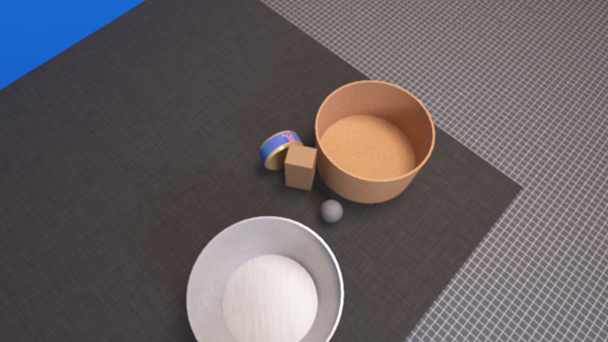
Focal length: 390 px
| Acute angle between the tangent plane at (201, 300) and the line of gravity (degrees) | 15 |
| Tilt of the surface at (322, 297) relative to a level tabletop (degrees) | 65 |
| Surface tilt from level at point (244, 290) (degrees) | 0 |
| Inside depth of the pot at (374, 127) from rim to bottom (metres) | 0.105 |
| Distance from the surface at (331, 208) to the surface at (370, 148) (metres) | 0.178 |
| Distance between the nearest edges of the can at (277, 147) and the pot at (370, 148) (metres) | 0.023 |
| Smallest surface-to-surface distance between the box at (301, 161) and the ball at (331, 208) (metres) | 0.042 |
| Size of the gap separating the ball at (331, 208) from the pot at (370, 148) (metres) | 0.024 |
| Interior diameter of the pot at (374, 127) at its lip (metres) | 0.210 |
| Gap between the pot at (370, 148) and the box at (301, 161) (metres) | 0.005 |
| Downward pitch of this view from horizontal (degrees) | 63 |
